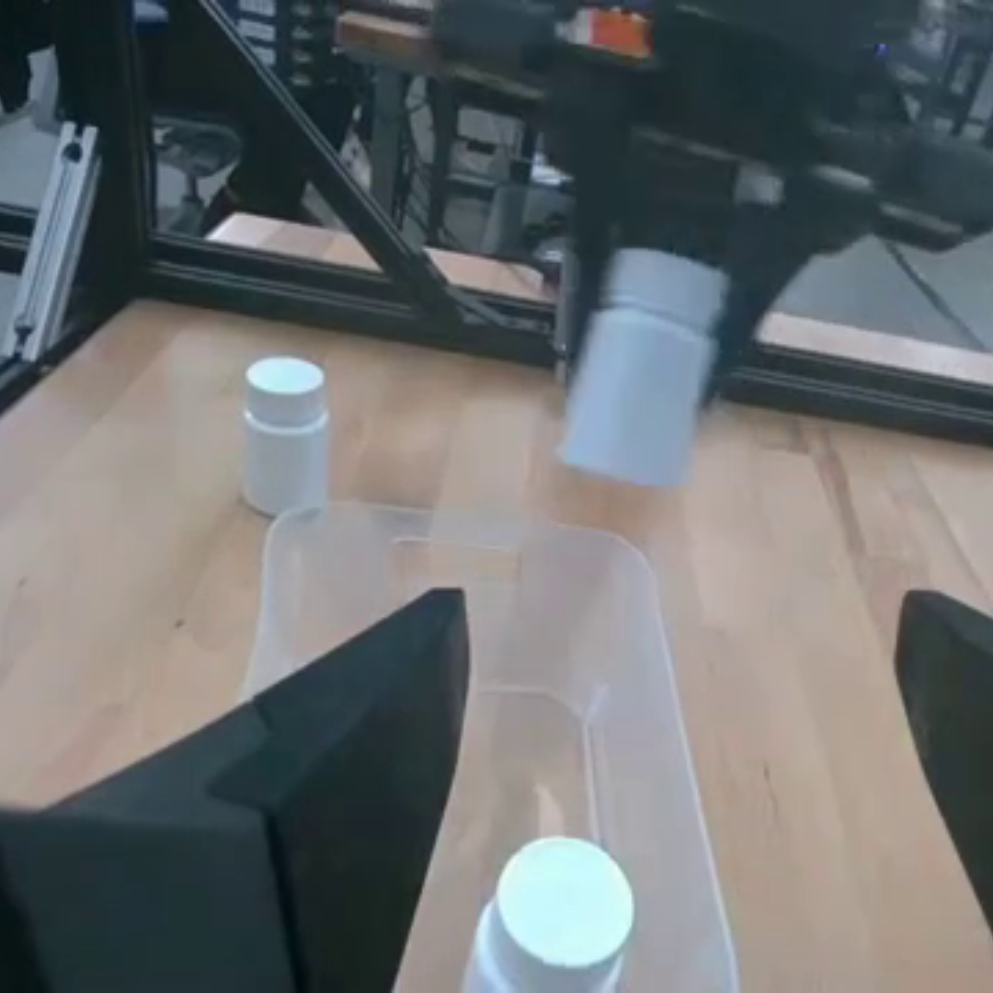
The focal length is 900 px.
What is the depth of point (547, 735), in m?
0.358
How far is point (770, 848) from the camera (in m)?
0.335
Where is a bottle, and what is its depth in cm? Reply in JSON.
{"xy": [558, 919], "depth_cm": 22.1}
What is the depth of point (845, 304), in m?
3.605
